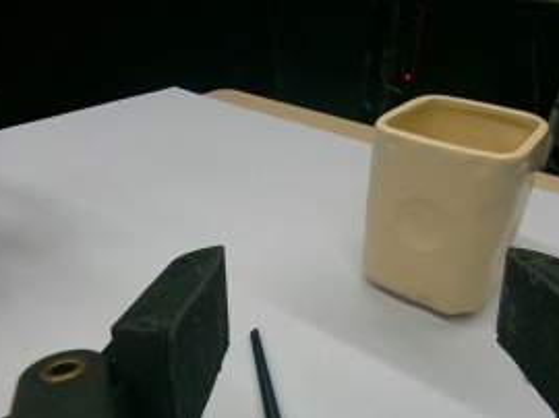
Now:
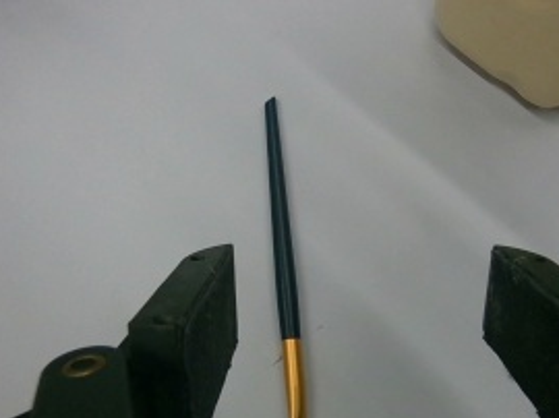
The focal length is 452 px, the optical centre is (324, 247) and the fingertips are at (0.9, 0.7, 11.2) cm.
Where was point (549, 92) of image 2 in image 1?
[453, 302]
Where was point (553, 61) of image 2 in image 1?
[447, 278]
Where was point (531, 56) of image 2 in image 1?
[432, 279]
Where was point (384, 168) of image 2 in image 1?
[348, 367]
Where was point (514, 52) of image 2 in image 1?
[421, 279]
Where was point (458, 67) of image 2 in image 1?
[386, 299]
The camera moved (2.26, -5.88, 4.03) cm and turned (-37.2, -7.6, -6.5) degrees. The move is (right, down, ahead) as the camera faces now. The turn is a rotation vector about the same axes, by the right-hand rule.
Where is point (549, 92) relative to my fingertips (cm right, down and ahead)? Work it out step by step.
In image 1: (453, 302)
Lens distortion: small
With the camera's turn undone = (453, 302) rotated by (37.2, 7.6, 6.5) degrees = (557, 1)
Parallax in y = 1 - 92 = -91 px
Pixels from centre = 1 - 247 = -246 px
Depth = (focal length · move down - pixels from centre · move ahead) / parallax = (452 · (-5.88) - (-246) · 4.03) / (-91) = (-2657.76 - (-991.38)) / (-91) = -1666.38 / (-91) = 18.3 cm
Right of the camera ≈ 9.2 cm
Down from the camera ≈ -6.4 cm
Offset = (right, down, depth) - fingertips = (9.2, -6.4, 18.3) - (0.9, 0.7, 11.2) = (8.3, -7.1, 7.1) cm
Between the fingers? no
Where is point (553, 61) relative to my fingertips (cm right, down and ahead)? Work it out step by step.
In image 1: (447, 278)
Lens distortion: small
With the camera's turn undone = (447, 278) rotated by (37.2, 7.6, 6.5) degrees = (561, -33)
Parallax in y = -33 - 61 = -94 px
Pixels from centre = -33 - 247 = -280 px
Depth = (focal length · move down - pixels from centre · move ahead) / parallax = (452 · (-5.88) - (-280) · 4.03) / (-94) = (-2657.76 - (-1128.4)) / (-94) = -1529.36 / (-94) = 16.3 cm
Right of the camera ≈ 8.4 cm
Down from the camera ≈ -6.8 cm
Offset = (right, down, depth) - fingertips = (8.4, -6.8, 16.3) - (0.9, 0.7, 11.2) = (7.5, -7.5, 5.1) cm
Between the fingers? no
